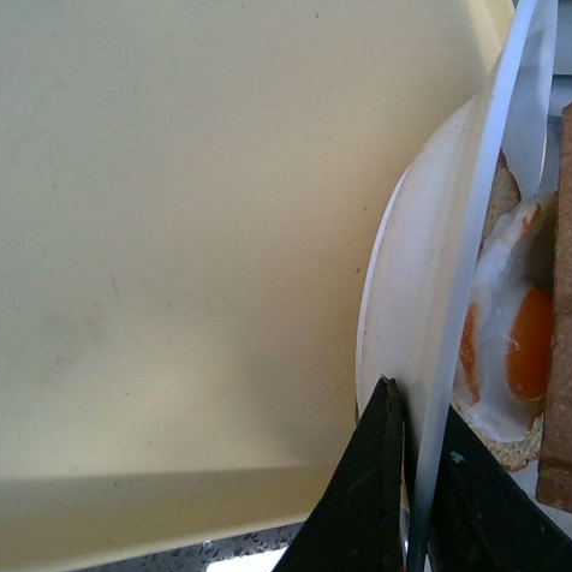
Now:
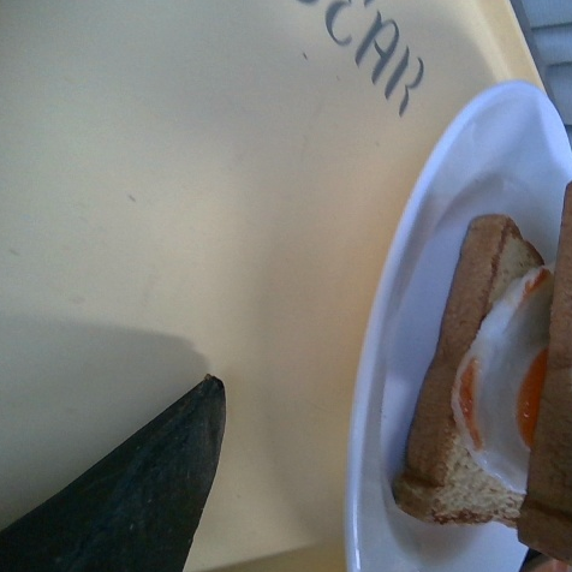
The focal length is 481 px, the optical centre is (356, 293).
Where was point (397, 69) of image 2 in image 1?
out of view
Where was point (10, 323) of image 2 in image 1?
out of view
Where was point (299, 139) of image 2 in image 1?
out of view
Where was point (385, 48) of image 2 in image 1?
out of view
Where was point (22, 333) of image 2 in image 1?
out of view
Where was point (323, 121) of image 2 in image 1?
out of view
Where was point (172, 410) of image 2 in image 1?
on the gripper
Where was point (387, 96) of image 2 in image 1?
out of view
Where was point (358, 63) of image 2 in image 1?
out of view
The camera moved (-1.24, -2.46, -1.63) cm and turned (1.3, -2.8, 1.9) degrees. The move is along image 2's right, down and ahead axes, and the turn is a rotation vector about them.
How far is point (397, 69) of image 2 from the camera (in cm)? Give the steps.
In image 1: out of view, so can't triangulate
Estimated depth ≈ 14.1 cm
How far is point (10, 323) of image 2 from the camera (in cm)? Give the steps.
In image 1: out of view, so can't triangulate
Estimated depth ≈ 7.4 cm
